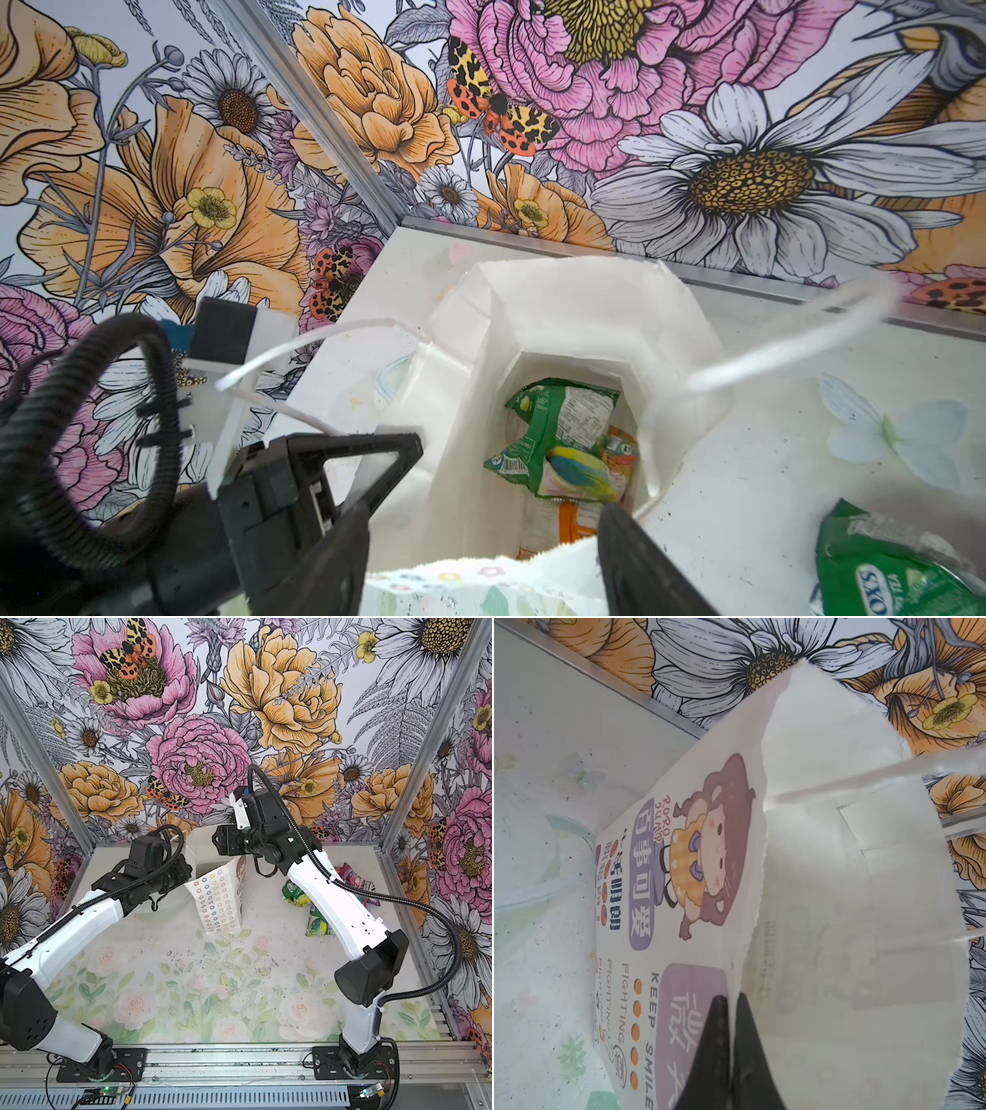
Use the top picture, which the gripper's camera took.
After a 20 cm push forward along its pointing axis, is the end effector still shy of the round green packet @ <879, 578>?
no
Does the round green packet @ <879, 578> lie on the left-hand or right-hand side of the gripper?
right
